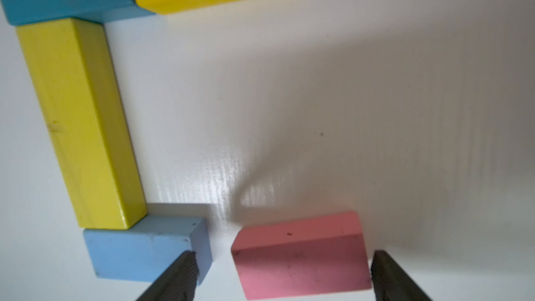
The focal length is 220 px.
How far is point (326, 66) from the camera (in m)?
0.091
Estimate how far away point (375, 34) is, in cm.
8.6
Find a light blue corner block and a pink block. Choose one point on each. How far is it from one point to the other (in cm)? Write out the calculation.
Light blue corner block: pixel (133, 254), depth ≈ 11.1 cm
Pink block: pixel (305, 257), depth ≈ 9.3 cm
Gap in the image plane ≈ 8.6 cm
Depth gap = 11.1 - 9.3 = 1.8 cm
Distance = √(gap in the image plane² + depth gap²) = √(8.6² + 1.8²) = 8.8 cm
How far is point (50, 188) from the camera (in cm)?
12.2
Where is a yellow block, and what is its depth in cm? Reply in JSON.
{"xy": [63, 45], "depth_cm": 9.1}
